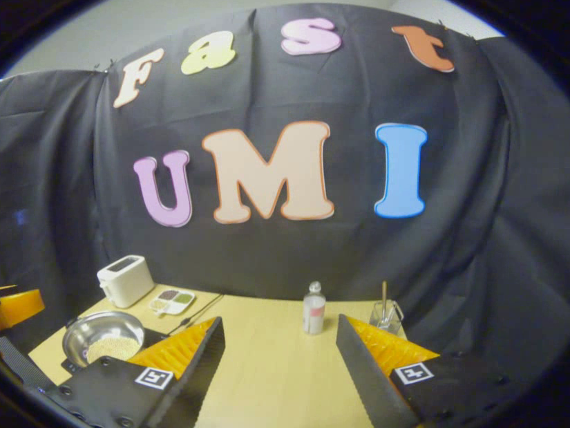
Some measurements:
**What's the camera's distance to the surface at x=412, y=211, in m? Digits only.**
0.602

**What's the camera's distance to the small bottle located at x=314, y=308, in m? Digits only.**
0.524

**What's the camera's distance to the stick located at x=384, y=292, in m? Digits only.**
0.559

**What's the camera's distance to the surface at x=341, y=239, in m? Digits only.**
0.665

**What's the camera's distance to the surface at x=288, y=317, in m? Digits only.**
0.648

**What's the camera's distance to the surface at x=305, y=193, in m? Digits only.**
0.645

